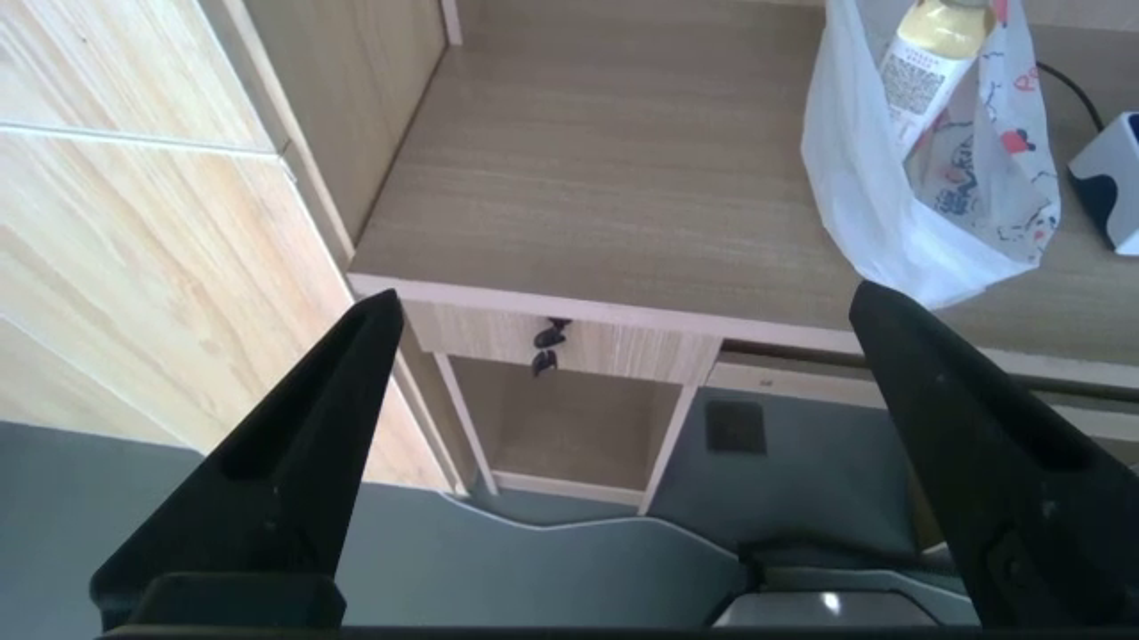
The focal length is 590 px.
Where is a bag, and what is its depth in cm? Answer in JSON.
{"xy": [938, 223], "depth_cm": 39.2}
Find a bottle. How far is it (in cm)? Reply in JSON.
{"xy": [928, 68], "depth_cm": 46.2}
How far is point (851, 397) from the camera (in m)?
0.58
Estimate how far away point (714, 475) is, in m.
1.13
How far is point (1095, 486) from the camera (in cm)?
7.8
